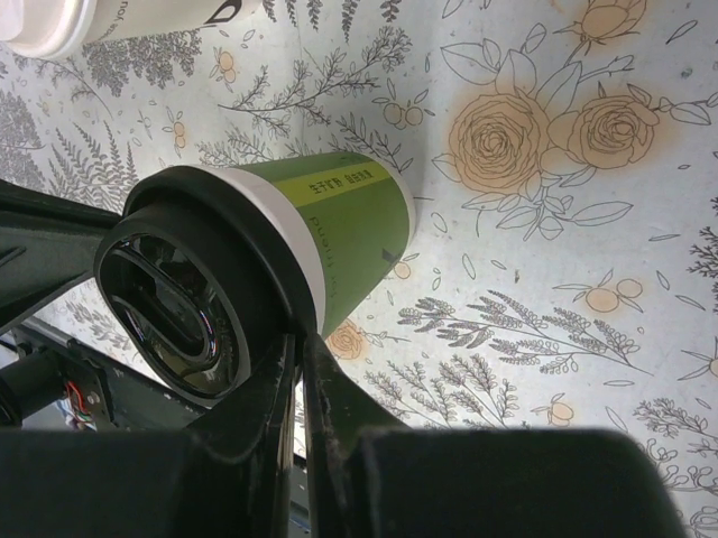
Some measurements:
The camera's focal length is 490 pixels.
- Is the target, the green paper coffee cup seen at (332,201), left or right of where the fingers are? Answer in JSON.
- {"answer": "right"}
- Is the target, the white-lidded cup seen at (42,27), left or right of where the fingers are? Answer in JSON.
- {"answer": "left"}
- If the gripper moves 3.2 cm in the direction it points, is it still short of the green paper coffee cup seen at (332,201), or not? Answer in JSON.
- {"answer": true}
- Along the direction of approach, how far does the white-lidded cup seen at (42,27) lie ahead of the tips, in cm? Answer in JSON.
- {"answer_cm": 9}
